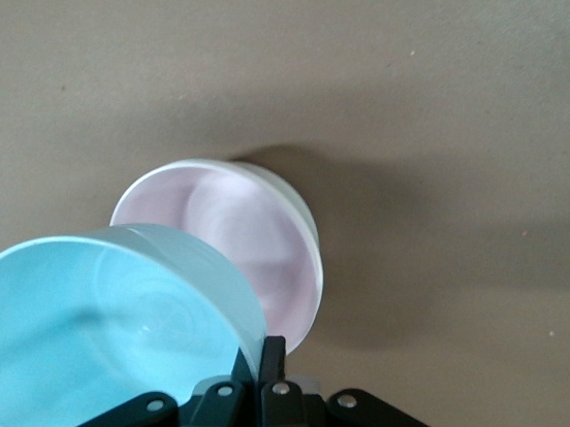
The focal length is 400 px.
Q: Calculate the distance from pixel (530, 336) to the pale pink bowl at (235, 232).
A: 18.3 centimetres.
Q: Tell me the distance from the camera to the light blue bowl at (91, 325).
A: 18.8 centimetres.
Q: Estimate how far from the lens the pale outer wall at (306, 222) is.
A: 21.9 centimetres.
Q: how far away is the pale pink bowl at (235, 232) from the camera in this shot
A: 24.8 centimetres.
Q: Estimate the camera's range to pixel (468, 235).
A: 21.8 centimetres.
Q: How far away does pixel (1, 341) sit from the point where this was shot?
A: 15.9 centimetres.
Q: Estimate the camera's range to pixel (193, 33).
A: 22.4 centimetres.
